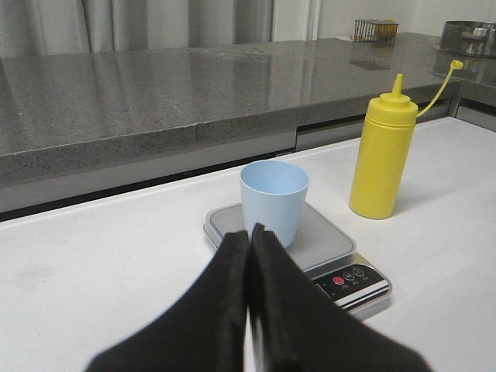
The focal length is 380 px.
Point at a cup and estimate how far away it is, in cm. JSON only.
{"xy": [274, 185], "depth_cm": 45.0}
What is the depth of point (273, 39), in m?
1.363
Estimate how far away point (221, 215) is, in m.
0.486
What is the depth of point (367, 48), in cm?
127.4
